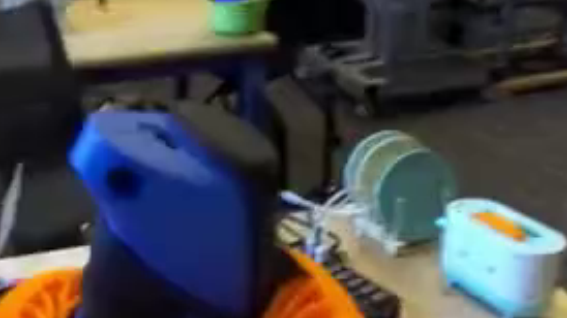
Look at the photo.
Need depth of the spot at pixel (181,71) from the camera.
Roughly 7.4 ft
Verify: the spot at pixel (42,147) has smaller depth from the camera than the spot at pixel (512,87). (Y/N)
Y
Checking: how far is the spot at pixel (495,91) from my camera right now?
Roughly 13.2 ft
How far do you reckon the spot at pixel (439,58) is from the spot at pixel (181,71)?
Roughly 7.1 ft
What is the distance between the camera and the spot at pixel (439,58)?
Roughly 13.5 ft
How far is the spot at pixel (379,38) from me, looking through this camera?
Roughly 13.1 ft
